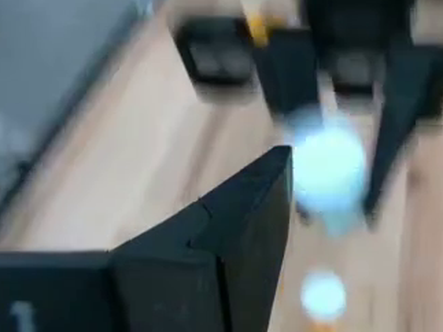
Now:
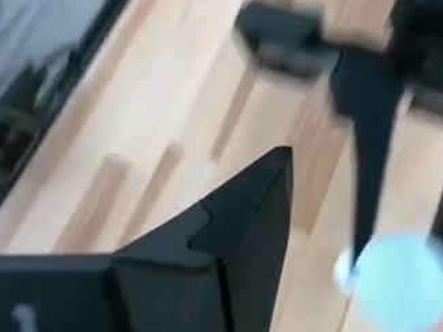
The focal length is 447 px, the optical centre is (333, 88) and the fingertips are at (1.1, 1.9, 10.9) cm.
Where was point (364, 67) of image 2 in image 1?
[287, 48]
